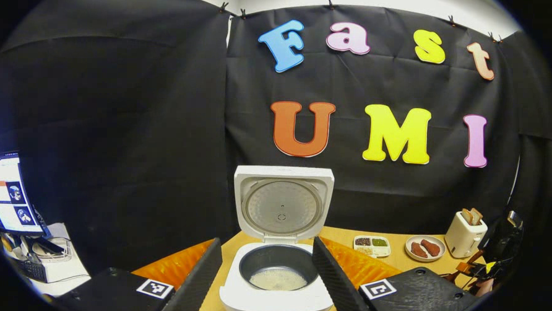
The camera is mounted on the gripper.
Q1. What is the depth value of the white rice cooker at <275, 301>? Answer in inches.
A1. About 10.0 inches

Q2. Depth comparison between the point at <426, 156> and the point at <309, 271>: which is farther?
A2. The point at <426, 156>

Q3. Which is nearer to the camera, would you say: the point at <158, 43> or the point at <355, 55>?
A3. The point at <158, 43>

